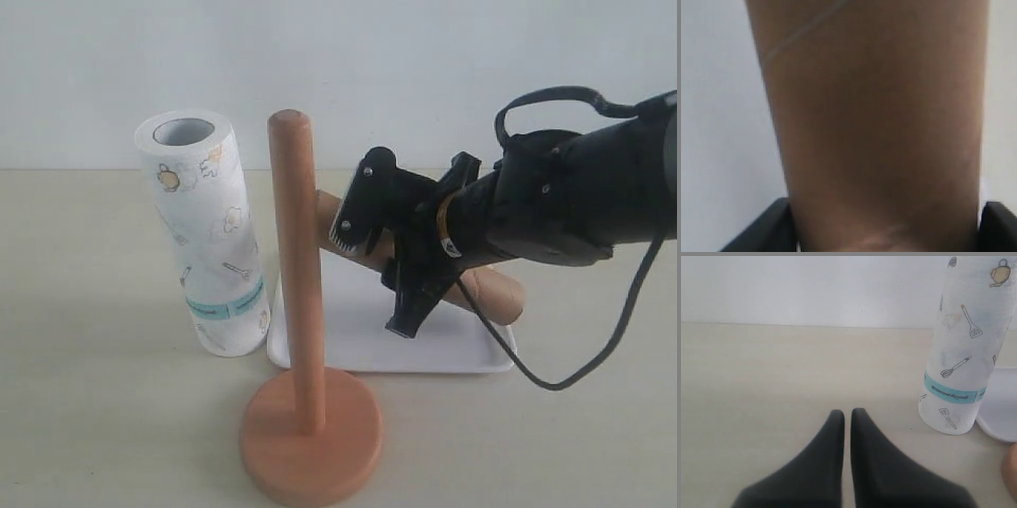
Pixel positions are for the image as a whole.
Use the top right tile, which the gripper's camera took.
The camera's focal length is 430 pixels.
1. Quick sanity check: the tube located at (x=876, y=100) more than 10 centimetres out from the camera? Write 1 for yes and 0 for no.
0
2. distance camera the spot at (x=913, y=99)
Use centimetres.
7.7 centimetres
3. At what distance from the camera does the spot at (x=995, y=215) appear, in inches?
4.1 inches
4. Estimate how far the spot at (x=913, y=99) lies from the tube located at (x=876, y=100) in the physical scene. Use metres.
0.007 metres
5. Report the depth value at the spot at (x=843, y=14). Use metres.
0.068 metres
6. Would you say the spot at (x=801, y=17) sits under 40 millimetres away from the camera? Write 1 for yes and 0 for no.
0
